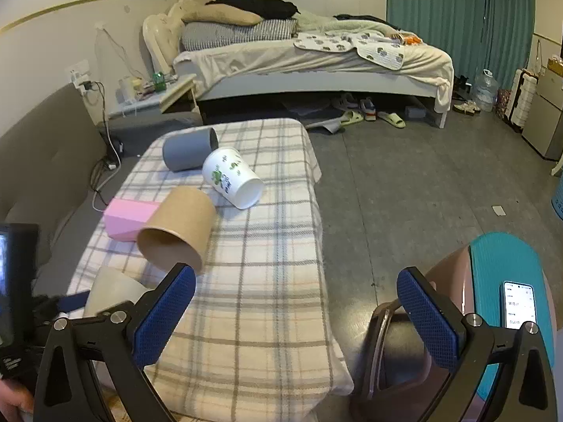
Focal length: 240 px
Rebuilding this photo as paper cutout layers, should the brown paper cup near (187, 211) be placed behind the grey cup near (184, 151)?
no
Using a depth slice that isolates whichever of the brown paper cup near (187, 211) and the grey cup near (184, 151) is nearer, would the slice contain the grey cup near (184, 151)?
no
